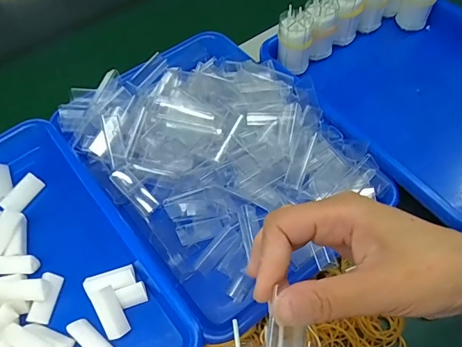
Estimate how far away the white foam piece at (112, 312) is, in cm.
34.5
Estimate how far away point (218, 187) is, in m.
0.375
